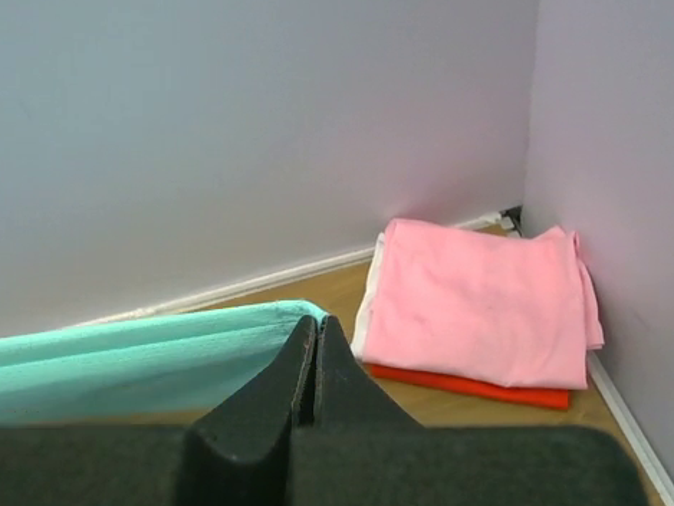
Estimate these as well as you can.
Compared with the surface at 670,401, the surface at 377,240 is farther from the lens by 20.0 cm.
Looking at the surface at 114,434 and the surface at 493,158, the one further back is the surface at 493,158.
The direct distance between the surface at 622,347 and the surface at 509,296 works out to 13.3 cm.
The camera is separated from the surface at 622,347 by 61.8 cm.
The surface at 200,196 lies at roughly 68.3 cm from the camera.
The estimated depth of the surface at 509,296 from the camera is 64.8 cm.
